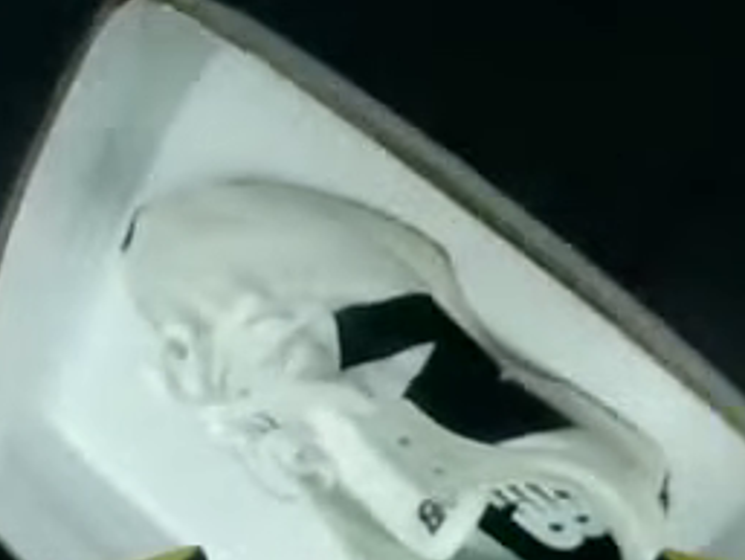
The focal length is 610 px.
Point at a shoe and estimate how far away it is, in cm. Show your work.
Pixel: (326, 343)
Edges: (322, 514), (487, 335)
Apparent size = sqrt((487 - 322)^2 + (514 - 335)^2) = 243 px
Actual size ≈ 9.8 cm
Depth = focal length * actual size / apparent size = 610 * 9.8 / 243 = 24.6 cm
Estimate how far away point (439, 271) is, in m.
0.277
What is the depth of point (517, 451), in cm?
21.6
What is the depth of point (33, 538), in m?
0.278
